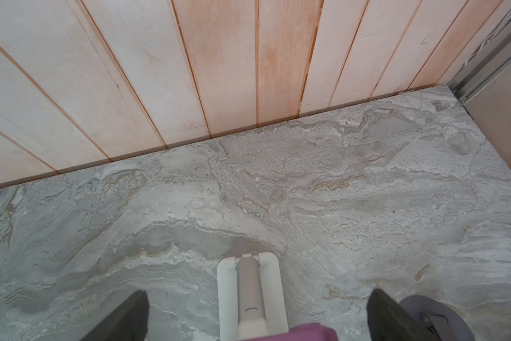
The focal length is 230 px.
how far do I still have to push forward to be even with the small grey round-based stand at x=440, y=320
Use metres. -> 0.073 metres.
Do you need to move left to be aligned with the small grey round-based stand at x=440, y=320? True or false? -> False.
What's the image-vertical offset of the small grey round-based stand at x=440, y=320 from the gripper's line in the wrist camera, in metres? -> Down 0.130 metres.
